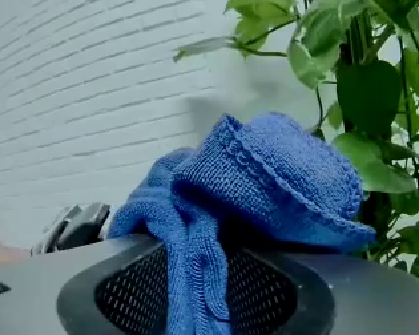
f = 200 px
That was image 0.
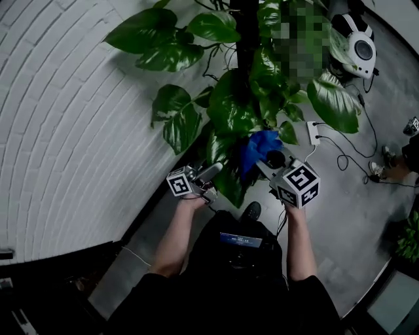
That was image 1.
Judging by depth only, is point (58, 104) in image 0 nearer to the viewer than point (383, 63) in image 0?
Nope.
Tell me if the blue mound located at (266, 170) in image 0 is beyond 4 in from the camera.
Nope.
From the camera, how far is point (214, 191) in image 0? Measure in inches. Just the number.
2.6
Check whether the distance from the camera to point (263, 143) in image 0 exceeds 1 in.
Yep.
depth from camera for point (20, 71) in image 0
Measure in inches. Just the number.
24.8
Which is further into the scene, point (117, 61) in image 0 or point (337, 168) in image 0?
point (117, 61) in image 0
